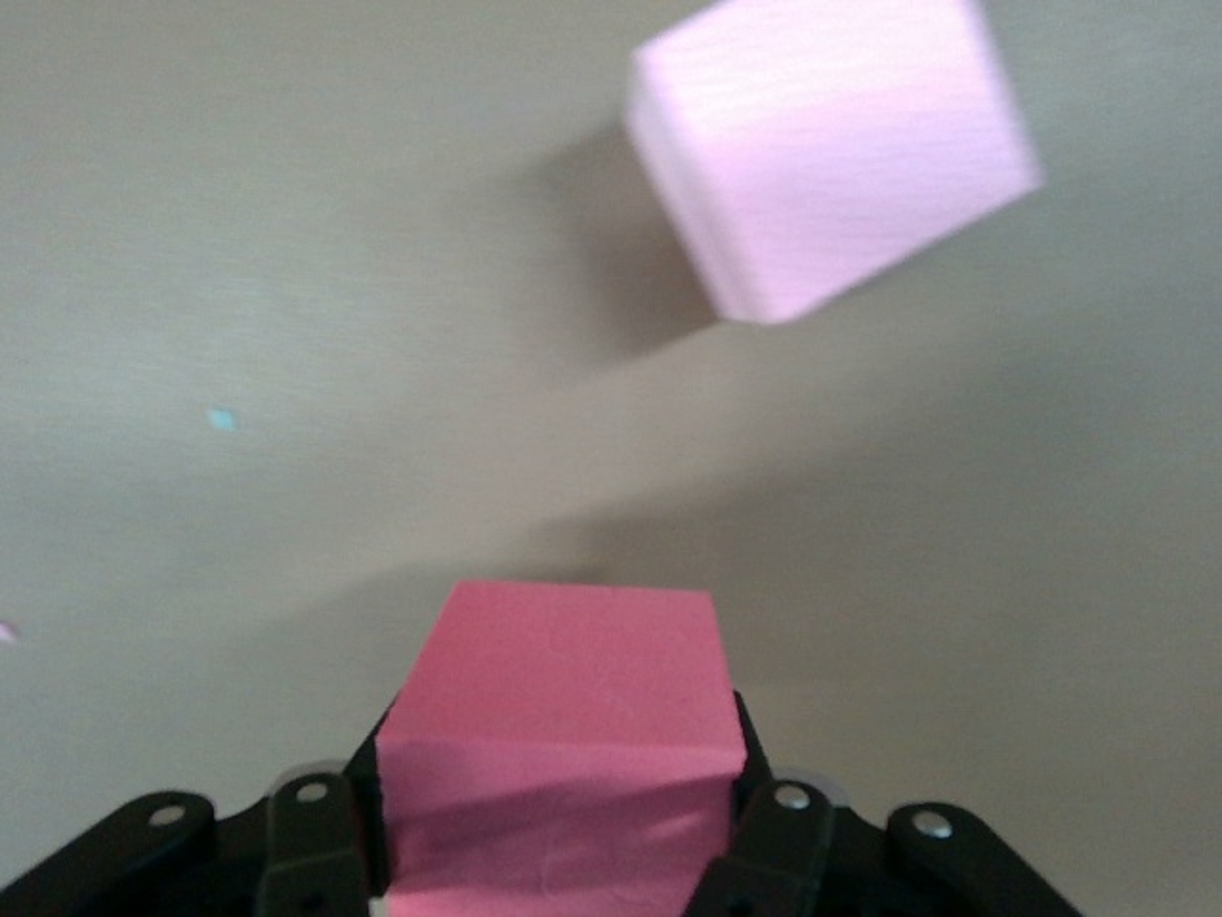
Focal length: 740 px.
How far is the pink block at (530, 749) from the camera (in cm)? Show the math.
Actual span ≈ 5.9 cm
Endpoints: (379, 749), (743, 749)
Apparent span = 743 - 379 = 364 px
Depth = focal length * actual span / apparent span = 740 * 5.9 / 364 = 12.0 cm
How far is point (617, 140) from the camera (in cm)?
20.1
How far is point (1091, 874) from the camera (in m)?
0.261
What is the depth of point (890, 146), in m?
0.145
